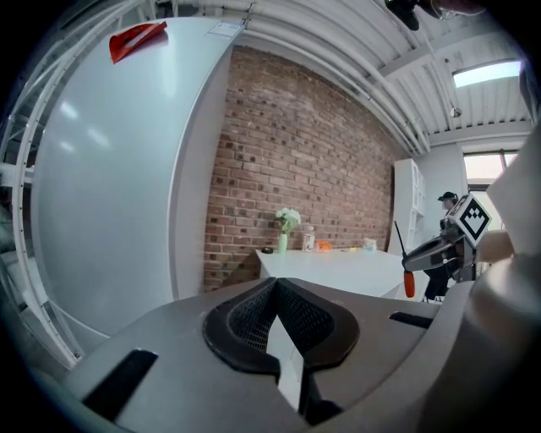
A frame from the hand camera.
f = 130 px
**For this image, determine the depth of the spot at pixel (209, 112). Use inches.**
10.8 inches, roughly.

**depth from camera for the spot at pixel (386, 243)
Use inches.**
Roughly 57.4 inches from the viewpoint.

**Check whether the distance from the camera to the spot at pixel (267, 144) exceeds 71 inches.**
Nope

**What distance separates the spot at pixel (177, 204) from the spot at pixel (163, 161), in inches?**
3.1 inches or so.

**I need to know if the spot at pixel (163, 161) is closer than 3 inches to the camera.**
Nope

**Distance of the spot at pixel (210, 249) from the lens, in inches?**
Estimated at 28.9 inches.

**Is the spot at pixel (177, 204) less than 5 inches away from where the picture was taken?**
Nope

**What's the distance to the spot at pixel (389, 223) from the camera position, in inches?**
56.9 inches.

